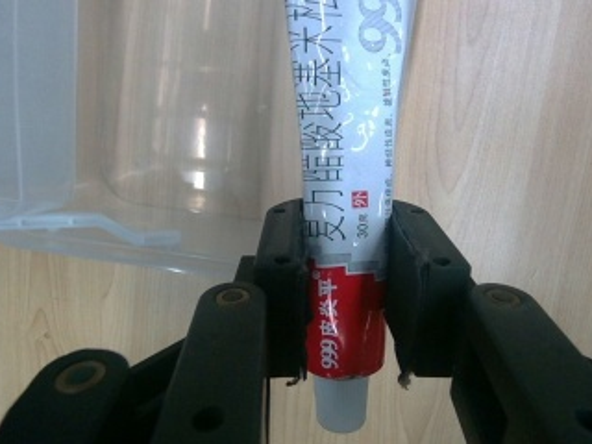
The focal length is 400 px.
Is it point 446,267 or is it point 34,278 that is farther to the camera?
point 34,278

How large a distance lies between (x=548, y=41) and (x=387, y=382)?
0.237 meters

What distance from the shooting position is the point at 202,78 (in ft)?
0.847

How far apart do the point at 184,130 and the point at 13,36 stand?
11.9 cm

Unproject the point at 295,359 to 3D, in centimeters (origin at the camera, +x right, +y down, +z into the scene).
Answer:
(0.0, 2.9, 8.3)

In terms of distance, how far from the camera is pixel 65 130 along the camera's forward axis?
27.5 cm

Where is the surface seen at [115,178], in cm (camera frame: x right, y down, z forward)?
(-12.3, -3.0, 27.7)

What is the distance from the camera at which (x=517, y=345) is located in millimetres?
60

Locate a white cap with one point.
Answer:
[341, 406]

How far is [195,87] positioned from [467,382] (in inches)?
9.47

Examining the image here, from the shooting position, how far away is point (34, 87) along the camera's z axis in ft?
0.879

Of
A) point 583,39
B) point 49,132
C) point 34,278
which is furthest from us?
point 34,278

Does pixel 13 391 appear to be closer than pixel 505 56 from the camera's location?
No

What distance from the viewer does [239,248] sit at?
27.5 centimetres

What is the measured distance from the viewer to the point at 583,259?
9.67 inches

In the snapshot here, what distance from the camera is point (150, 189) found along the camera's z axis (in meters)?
0.276

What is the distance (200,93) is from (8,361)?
0.842 ft

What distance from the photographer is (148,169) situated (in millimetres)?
273
